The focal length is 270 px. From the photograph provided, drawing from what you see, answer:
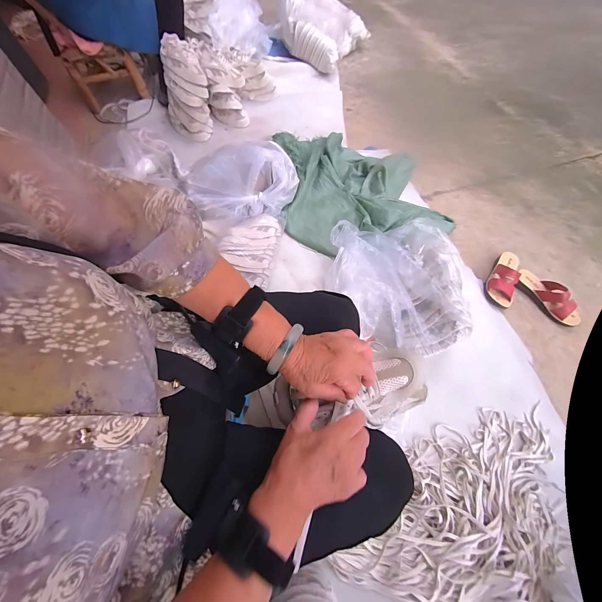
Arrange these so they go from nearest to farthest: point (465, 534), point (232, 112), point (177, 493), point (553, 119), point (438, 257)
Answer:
point (177, 493), point (465, 534), point (438, 257), point (232, 112), point (553, 119)

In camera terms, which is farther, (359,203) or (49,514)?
(359,203)

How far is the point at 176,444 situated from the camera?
260mm

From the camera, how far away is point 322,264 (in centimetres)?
97.7

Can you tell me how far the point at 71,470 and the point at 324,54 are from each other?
6.316 feet

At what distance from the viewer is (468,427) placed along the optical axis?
741 mm

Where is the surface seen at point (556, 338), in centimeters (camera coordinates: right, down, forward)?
(83.1, 12.0, 88.1)

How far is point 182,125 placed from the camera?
122.3 cm

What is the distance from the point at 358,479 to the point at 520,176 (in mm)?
1531

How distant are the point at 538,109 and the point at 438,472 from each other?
6.534 ft

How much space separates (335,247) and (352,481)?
0.784 m

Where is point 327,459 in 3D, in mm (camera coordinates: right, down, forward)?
(26, 156, 266)

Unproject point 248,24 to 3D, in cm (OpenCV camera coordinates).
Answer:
(-27.8, -145.8, 143.0)

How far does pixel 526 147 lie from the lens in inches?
53.64

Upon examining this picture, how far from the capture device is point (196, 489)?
10.78 inches

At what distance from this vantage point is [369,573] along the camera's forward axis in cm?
57.6

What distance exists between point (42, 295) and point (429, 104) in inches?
73.42

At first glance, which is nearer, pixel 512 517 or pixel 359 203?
pixel 512 517

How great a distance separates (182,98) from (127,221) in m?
1.222

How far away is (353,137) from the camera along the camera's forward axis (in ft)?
4.368

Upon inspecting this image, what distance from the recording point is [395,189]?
1.132m

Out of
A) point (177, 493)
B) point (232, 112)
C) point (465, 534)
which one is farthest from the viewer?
point (232, 112)

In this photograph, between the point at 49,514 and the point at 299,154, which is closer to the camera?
the point at 49,514
